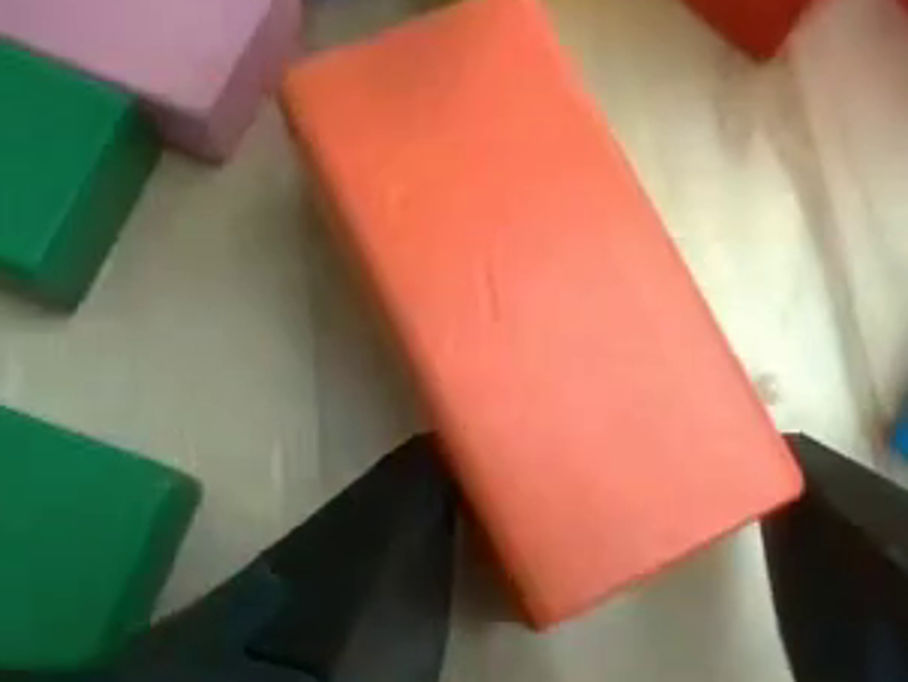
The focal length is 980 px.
Query: Where would you grab the orange block at (614, 449), its left or right side, to pull it in toward the middle of the image?
Result: Left
Query: If the orange block at (614, 449) gets towed away from the middle of the image, which side goes last, right or left?
Result: Left
